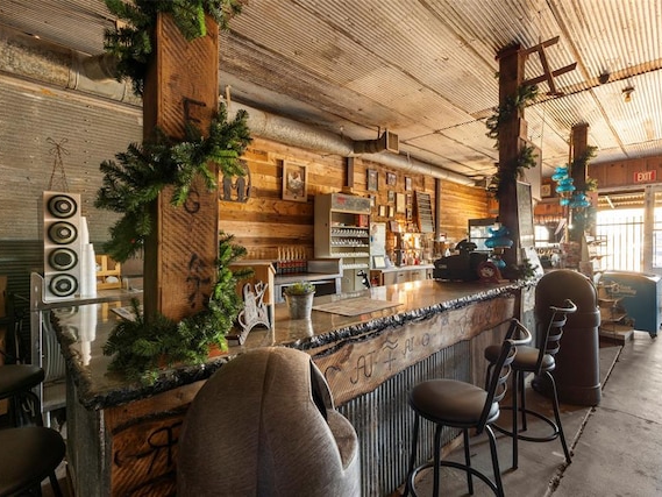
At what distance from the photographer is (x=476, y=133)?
18.4 ft

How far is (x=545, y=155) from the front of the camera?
23.1 ft

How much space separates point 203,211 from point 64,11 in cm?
263

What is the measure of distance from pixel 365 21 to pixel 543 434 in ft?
11.4

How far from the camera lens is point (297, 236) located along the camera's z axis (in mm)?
5397

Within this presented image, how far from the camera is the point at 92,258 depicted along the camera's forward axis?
112 inches

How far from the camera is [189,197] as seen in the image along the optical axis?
1085 millimetres

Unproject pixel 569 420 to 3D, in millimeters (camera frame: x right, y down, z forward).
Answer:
(1911, 1383, 2853)

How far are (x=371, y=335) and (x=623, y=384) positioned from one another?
136 inches

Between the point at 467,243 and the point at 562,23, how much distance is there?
1977 mm

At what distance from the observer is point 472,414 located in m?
1.52

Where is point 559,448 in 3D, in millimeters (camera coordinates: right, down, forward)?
(1579, 1390, 2464)

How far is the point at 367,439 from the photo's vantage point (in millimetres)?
1758

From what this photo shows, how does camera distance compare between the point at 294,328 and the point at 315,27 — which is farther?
the point at 315,27

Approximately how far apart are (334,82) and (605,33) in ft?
8.07

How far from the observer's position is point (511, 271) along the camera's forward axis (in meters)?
3.14

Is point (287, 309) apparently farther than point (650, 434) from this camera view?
No

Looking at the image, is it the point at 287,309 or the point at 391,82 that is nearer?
the point at 287,309

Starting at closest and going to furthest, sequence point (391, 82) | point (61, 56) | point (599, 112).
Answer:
point (61, 56) < point (391, 82) < point (599, 112)

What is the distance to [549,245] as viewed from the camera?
18.2 feet

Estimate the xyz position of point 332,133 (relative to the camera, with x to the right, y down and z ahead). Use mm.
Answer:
(10, -1650, 4991)

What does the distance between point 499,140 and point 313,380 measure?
3.22 meters

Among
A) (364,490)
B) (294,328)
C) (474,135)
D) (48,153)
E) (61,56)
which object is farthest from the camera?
(474,135)
